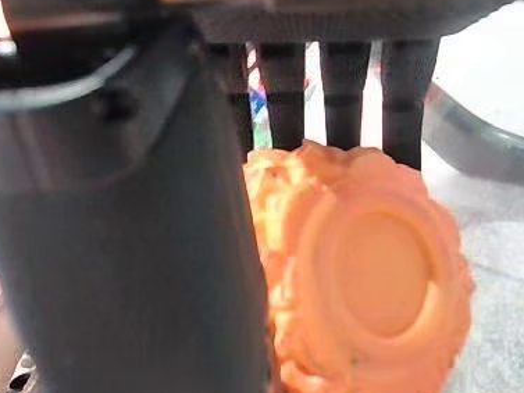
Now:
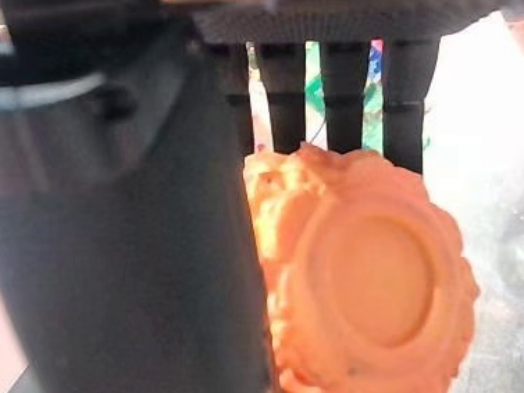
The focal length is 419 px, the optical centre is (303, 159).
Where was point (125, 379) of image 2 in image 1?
moved
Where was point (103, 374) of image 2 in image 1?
moved
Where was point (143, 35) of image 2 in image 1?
on the gripper
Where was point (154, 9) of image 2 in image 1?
on the gripper
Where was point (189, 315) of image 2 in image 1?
moved
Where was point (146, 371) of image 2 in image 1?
moved
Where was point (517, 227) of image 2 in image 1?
hidden
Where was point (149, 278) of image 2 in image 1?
moved
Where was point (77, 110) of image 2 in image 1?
on the gripper
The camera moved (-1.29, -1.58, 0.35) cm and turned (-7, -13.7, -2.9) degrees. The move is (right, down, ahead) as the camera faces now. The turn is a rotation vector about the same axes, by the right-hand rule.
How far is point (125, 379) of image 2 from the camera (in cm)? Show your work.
Same point in image 1: it moved, so can't triangulate
Depth by eye ≈ 7.7 cm
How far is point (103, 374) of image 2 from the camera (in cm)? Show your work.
Same point in image 1: it moved, so can't triangulate
Depth by eye ≈ 7.6 cm
